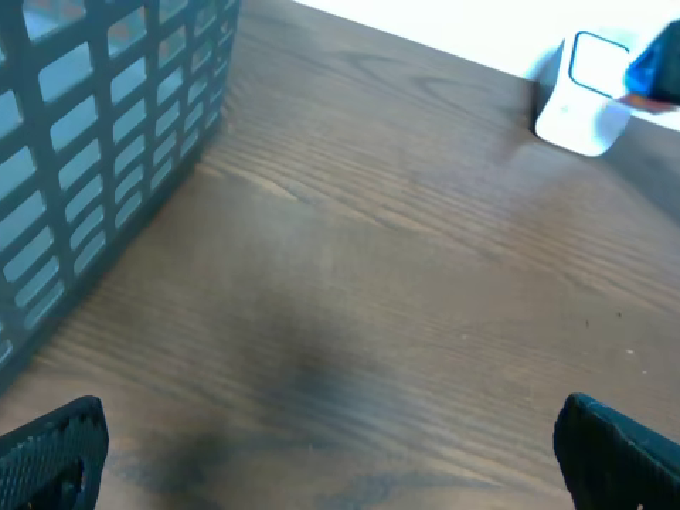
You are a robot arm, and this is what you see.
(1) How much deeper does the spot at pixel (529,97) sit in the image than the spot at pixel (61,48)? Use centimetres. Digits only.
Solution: 42.8
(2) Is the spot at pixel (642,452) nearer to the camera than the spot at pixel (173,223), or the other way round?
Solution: spot at pixel (642,452)
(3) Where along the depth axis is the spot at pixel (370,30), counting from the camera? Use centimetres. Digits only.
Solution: 57.8
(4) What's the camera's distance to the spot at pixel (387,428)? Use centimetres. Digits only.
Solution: 28.3
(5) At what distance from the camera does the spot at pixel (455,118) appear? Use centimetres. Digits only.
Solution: 50.5
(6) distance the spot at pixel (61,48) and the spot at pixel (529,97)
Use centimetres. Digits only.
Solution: 55.6
